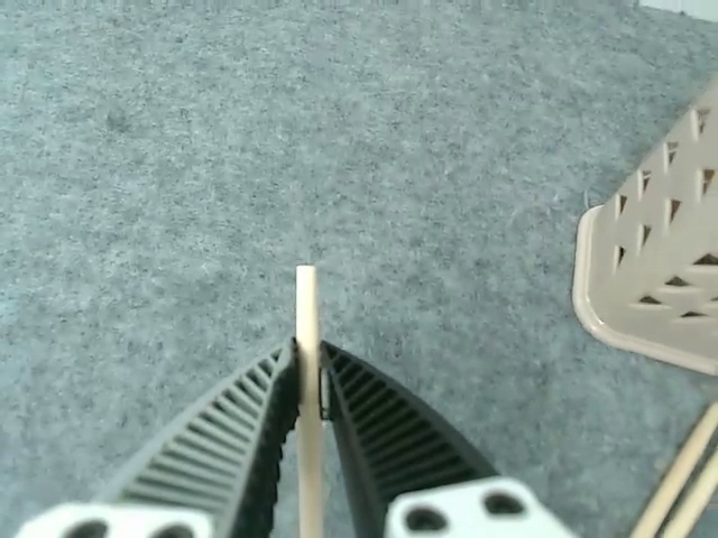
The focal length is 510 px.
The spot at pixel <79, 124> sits 9.3 inches from the camera.
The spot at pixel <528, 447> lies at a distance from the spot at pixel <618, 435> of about 1.5 inches.
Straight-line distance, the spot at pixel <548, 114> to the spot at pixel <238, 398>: 9.2 inches.
